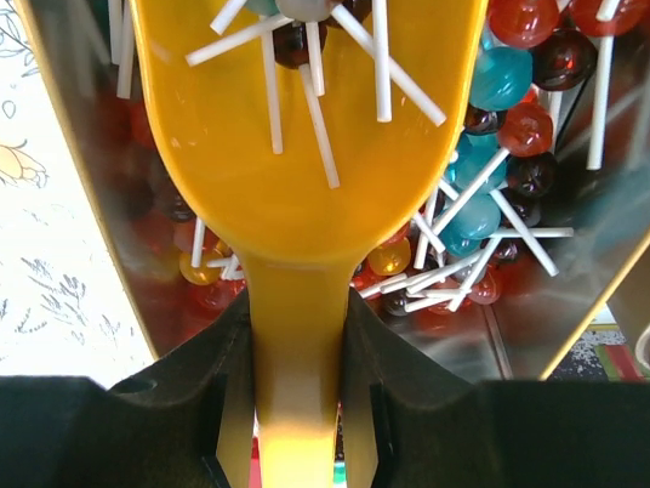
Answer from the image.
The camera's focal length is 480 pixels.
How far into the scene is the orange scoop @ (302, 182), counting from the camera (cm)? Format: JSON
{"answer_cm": 10.3}
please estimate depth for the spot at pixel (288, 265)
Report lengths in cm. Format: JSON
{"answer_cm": 9.8}
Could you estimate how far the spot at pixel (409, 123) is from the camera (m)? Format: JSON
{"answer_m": 0.094}
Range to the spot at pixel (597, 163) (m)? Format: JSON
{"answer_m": 0.117}
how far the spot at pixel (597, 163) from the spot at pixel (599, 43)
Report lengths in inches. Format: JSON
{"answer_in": 1.1}
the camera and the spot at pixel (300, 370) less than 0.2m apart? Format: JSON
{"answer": true}
